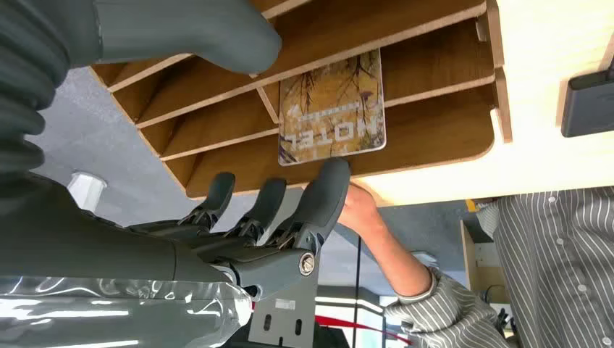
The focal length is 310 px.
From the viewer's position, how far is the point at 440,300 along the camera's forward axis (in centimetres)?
44.5

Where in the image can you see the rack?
(434,138)

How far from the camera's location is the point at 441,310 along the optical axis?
0.446 m
